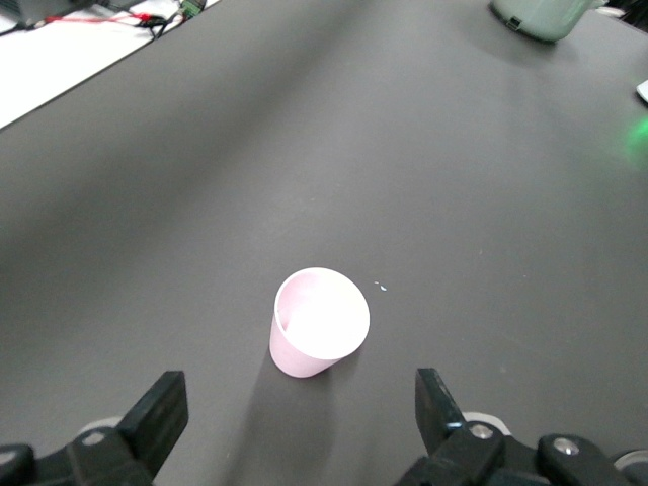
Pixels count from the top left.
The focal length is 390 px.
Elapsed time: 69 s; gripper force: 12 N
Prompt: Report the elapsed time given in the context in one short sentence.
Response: The elapsed time is 69 s.

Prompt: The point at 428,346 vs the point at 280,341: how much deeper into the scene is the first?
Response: 108 millimeters

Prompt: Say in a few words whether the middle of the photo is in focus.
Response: Reasonably sharp focus

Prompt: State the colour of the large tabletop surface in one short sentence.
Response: The tabletop surface is grey.

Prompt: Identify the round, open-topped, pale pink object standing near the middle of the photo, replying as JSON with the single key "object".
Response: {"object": "cup"}

